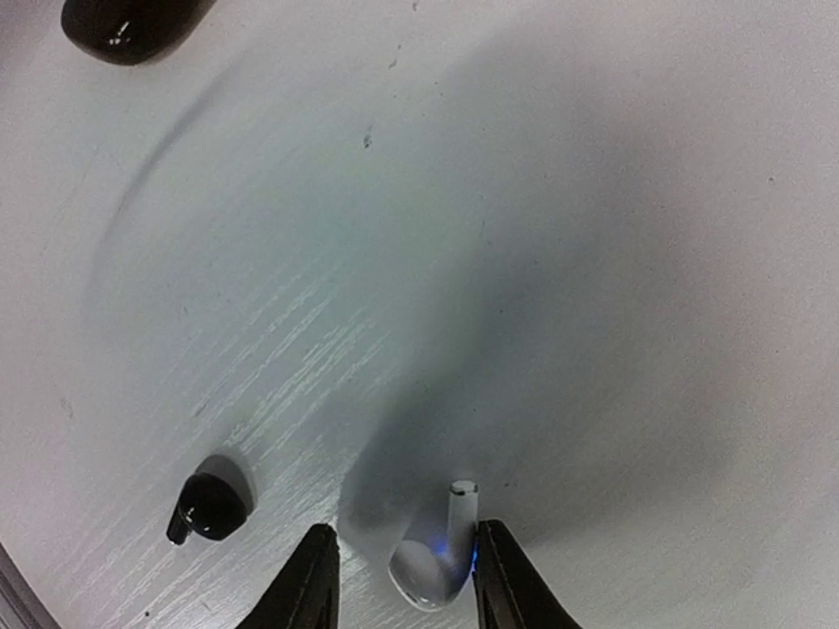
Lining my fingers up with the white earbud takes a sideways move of 0.5 cm right.
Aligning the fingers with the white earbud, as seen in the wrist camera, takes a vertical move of 0.1 cm down.
